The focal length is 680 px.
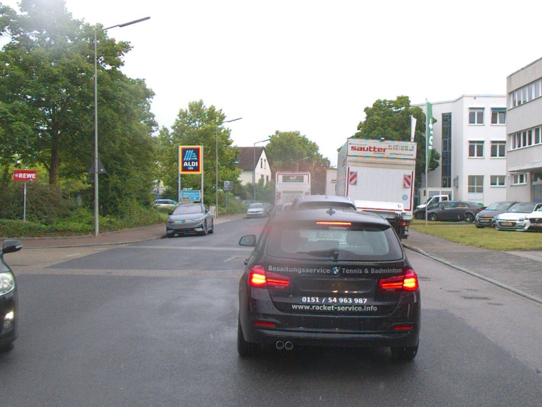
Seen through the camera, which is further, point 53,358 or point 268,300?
point 53,358

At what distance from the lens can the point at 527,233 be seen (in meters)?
27.1

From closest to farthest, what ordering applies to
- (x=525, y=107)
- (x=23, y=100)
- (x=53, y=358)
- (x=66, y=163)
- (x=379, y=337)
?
(x=379, y=337), (x=53, y=358), (x=23, y=100), (x=66, y=163), (x=525, y=107)

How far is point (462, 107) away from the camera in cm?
7676

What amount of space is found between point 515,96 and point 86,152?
40.9 metres

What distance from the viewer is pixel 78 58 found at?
96.0ft

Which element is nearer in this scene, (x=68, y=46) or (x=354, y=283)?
(x=354, y=283)

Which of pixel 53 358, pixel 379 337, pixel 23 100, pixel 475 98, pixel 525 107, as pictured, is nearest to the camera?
pixel 379 337

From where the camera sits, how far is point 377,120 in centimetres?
7879

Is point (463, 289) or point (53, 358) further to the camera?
point (463, 289)

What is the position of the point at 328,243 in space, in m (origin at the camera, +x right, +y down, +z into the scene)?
(0.56, 0.37, 6.57)

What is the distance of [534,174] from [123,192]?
36636 mm

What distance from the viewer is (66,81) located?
2889 cm

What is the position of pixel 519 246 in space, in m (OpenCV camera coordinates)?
(7.89, 1.29, 21.38)

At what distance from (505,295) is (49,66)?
22.3 meters

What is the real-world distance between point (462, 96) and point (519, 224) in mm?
46997

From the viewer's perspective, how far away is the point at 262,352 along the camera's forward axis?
19.3ft

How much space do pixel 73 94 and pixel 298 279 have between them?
25031mm

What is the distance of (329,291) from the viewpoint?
19.5 feet

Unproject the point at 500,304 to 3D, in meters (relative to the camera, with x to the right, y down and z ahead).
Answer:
(3.68, 1.54, 10.82)

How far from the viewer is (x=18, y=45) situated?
32649 mm

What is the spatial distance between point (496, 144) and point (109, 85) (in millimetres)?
55177

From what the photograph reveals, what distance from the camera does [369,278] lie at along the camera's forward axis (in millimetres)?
5961
